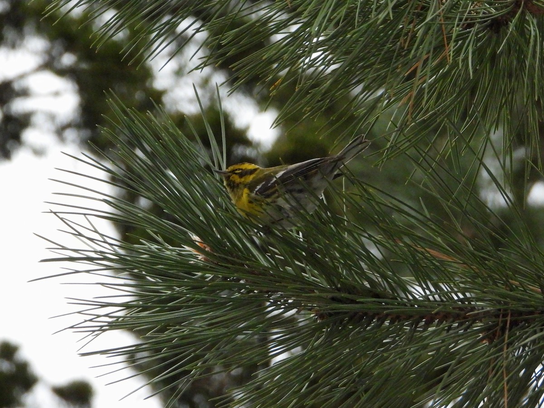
sensor-to-bird perched on branch near (284, 185) distance: 26 inches.
depth of the point at (371, 316): 20 inches.
the point at (327, 239) depth: 19 inches.
real distance the point at (363, 256) to the bird perched on branch near (284, 185): 7 inches.
dist the point at (327, 239) to the point at (371, 316): 2 inches.
camera depth of the point at (363, 256): 20 inches.
